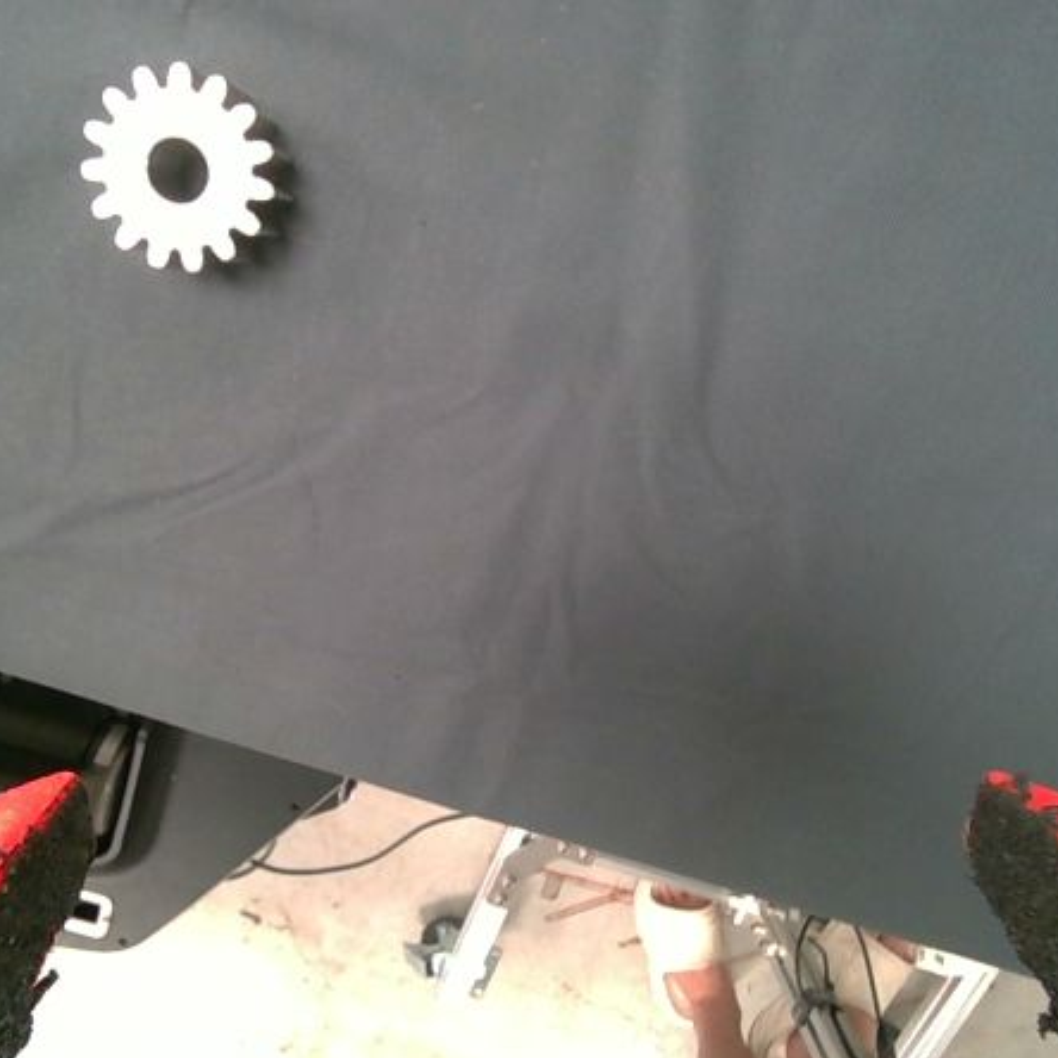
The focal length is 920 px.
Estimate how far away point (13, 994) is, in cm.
8.0
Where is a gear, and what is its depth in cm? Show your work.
Position in the image: (177, 160)
Endpoints: (171, 65), (183, 267)
Apparent span = √((183 − 171)² + (267 − 65)²) = 202 px
Actual span ≈ 5.2 cm
Distance from the camera = focal length × actual span / apparent span = 920 × 5.2 / 202 = 23.7 cm
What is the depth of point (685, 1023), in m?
1.49
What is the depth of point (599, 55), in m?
0.26
